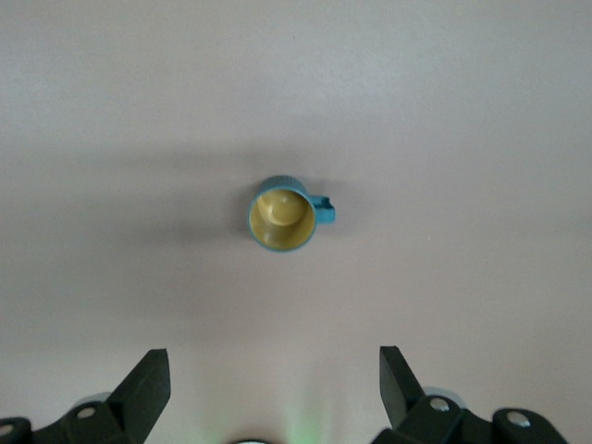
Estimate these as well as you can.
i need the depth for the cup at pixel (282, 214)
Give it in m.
about 0.505 metres

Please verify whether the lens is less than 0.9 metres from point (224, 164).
yes

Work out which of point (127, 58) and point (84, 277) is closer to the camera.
point (127, 58)

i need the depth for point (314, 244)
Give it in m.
about 0.531 metres

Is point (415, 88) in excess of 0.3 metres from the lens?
yes

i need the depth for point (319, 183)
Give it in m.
about 0.502 metres

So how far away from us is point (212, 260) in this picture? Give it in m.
about 0.535 metres

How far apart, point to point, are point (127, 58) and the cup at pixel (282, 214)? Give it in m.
about 0.280 metres

